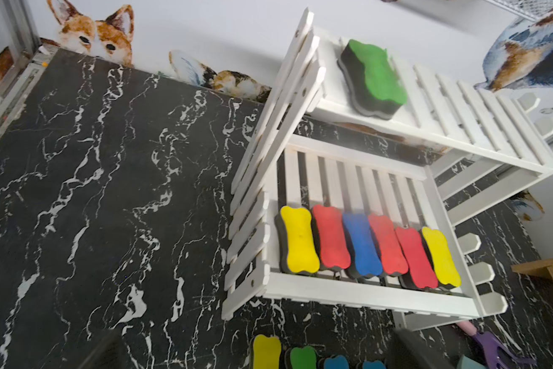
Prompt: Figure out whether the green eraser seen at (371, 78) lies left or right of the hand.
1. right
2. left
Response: 1

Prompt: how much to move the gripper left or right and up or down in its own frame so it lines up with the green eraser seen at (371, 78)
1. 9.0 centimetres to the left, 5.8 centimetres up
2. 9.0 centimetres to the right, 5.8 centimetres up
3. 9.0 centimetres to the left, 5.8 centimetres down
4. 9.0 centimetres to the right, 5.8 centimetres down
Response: 2

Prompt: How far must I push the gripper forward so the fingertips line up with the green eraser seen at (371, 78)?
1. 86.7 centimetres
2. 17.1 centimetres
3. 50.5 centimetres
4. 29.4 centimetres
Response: 2

